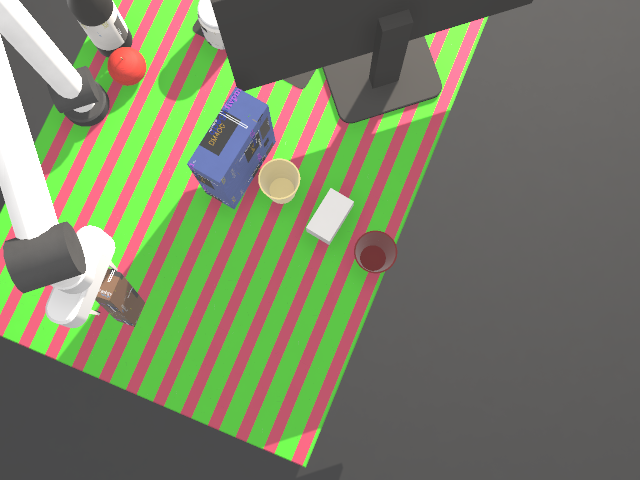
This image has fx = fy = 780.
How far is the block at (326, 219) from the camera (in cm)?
154.4
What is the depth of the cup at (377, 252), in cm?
150.4
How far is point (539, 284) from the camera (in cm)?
231.0
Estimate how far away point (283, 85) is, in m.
1.60
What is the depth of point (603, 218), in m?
2.34
